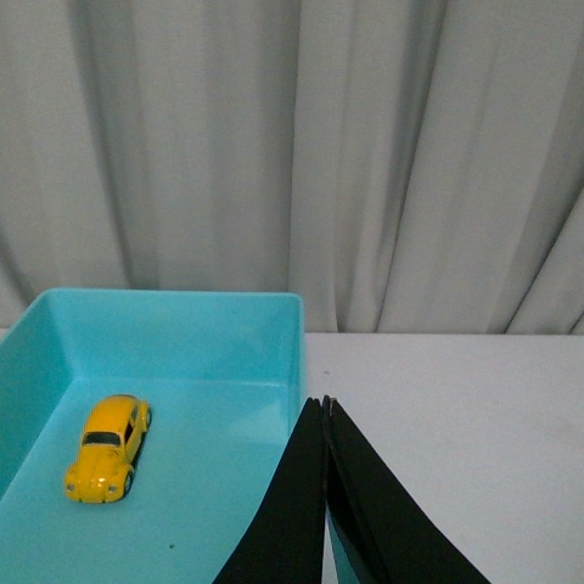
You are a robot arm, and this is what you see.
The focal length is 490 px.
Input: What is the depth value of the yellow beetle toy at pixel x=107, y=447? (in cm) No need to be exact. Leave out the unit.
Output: 38
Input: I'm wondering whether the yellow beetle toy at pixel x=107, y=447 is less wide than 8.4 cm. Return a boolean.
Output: True
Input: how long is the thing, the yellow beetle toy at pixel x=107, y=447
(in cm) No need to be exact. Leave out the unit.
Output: 9
